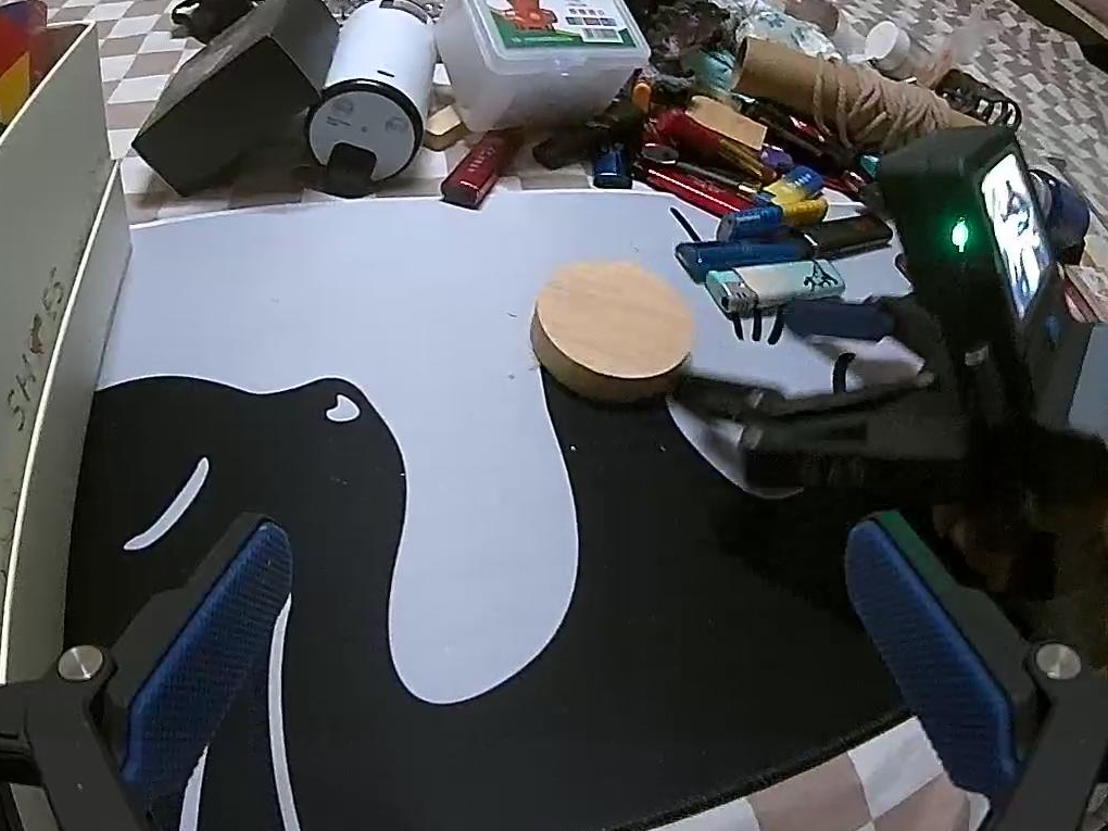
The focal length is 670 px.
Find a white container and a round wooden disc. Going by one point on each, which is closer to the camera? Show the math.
White container: pixel (542, 42), depth: about 32.8 cm
Round wooden disc: pixel (614, 331), depth: about 27.0 cm
Depths: 27.0 < 32.8
Answer: round wooden disc
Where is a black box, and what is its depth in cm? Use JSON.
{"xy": [252, 86], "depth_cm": 27.9}
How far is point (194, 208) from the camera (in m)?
0.305
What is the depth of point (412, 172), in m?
0.352
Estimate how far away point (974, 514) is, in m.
0.203
